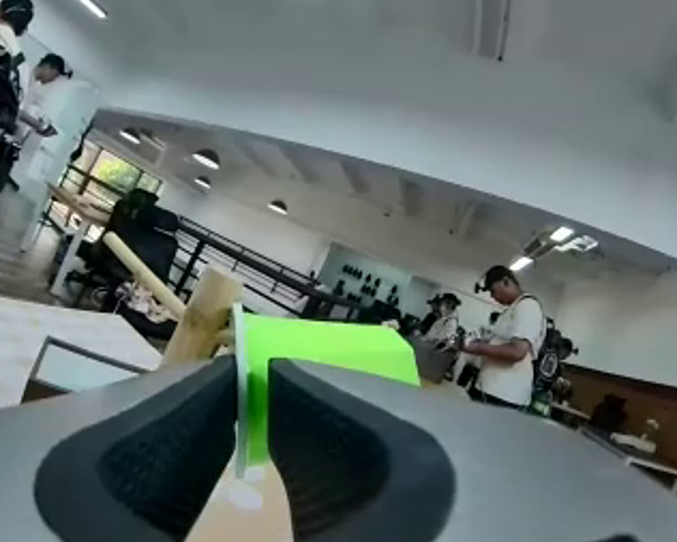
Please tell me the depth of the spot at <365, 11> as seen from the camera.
Estimated at 280.5 cm.
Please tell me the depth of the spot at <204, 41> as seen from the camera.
Estimated at 357.9 cm.
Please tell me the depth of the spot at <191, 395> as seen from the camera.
Estimated at 8.3 cm.
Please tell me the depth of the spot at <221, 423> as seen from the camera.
Estimated at 10.0 cm.
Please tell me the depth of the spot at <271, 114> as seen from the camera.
Estimated at 327.8 cm.
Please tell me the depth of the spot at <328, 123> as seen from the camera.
Estimated at 311.5 cm.
